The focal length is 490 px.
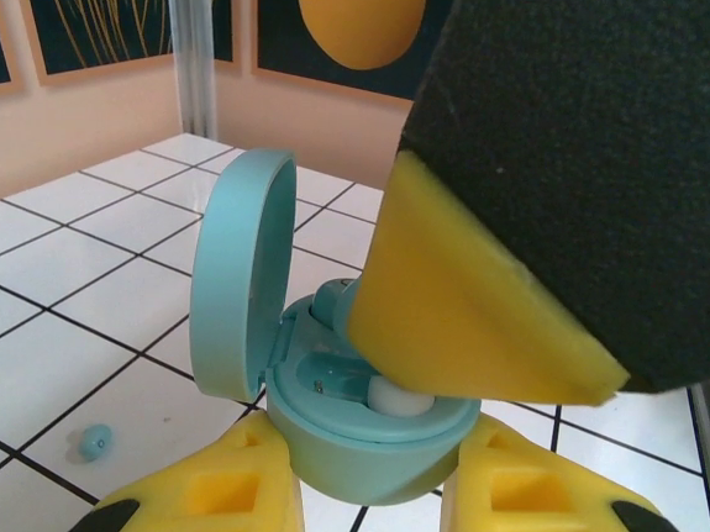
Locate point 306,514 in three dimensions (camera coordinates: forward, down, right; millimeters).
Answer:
(279, 143, -28)

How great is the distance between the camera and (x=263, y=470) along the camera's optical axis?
0.227ft

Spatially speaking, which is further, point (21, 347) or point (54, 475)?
point (21, 347)

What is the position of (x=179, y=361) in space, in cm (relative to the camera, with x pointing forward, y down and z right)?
(36.7, 7.2, -13.2)

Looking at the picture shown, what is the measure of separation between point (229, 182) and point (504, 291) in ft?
0.139

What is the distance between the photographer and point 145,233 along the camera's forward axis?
50.9 cm

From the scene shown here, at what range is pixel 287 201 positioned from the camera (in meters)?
0.108

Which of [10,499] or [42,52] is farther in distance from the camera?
[42,52]

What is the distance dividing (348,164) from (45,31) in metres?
0.403

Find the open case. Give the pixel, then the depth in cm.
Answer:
[246, 280], 6.5 cm

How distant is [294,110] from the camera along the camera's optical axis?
734 millimetres

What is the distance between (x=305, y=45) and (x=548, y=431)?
22.90 inches

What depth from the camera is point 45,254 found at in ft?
1.510

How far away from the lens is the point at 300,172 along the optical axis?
27.03 inches

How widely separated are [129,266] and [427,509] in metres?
0.341

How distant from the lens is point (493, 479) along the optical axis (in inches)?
2.70

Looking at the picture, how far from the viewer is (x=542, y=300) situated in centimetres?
4.8

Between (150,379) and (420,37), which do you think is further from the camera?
(420,37)
